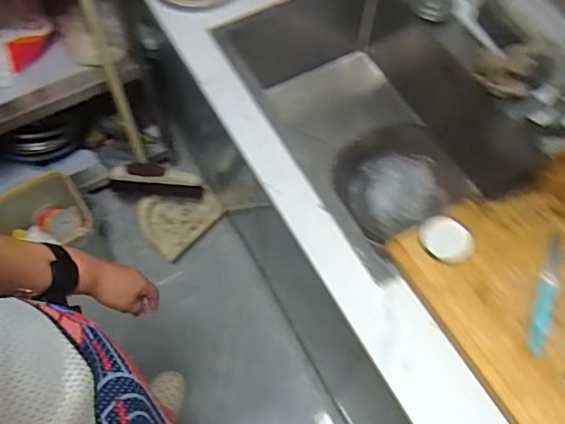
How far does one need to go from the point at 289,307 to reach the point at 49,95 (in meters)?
0.869

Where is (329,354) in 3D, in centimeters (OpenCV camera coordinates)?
(12.9, 39.4, 138.1)

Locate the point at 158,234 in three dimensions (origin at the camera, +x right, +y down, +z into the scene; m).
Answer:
(-0.391, 0.072, 1.602)

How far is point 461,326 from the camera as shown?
2.194 ft

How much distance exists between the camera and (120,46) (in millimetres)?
1340

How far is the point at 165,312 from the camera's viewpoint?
1553 mm

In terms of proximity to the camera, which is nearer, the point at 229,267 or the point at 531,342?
the point at 531,342

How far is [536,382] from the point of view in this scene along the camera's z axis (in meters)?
0.627

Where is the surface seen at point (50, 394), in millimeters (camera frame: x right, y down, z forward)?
(-118, 93, 254)

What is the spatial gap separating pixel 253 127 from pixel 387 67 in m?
0.466

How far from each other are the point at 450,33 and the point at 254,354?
3.210 ft

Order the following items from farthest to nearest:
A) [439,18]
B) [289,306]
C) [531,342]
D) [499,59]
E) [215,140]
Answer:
1. [215,140]
2. [289,306]
3. [439,18]
4. [499,59]
5. [531,342]

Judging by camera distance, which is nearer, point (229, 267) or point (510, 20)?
point (510, 20)

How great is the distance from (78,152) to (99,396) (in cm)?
146.7

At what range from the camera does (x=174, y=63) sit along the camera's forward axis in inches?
54.76

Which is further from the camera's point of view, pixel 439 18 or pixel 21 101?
pixel 21 101

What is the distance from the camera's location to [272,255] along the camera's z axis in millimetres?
1548

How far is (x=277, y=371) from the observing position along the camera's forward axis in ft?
4.655

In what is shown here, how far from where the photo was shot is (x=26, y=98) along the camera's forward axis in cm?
136.5

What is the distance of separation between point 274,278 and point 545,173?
888mm

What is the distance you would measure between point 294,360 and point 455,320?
816 millimetres

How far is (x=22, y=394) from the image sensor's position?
0.244m

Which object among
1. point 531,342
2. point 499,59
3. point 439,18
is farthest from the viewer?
point 439,18
